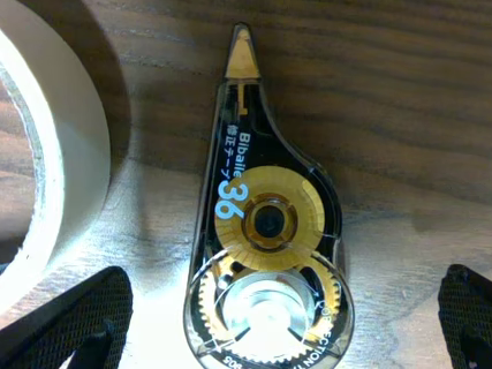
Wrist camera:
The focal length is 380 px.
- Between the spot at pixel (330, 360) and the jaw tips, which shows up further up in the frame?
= the jaw tips
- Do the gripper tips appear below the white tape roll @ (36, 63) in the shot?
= yes
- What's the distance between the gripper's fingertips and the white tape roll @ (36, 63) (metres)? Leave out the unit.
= 0.079
